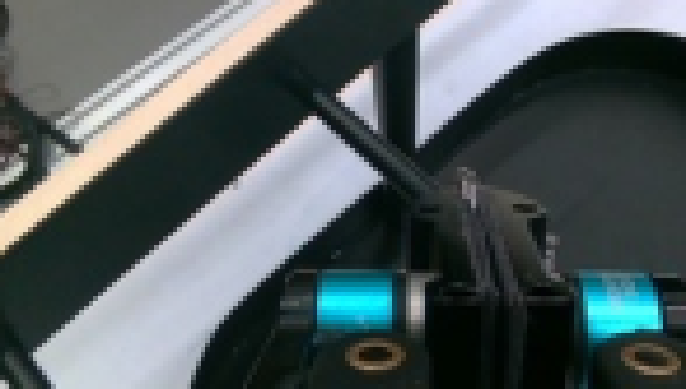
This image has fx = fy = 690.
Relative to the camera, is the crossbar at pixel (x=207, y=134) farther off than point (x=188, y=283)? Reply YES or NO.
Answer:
NO
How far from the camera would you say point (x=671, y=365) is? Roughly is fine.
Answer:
Approx. 67 mm
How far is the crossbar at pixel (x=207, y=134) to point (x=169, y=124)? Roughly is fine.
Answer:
Approx. 8 mm
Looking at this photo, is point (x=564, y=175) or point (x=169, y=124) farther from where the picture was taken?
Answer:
Point (x=564, y=175)
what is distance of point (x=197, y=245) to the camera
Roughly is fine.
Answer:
Approx. 317 mm
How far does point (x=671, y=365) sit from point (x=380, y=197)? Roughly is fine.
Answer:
Approx. 217 mm
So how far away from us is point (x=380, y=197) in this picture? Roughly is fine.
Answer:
Approx. 283 mm
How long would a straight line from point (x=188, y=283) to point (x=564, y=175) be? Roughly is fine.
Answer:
Approx. 175 mm
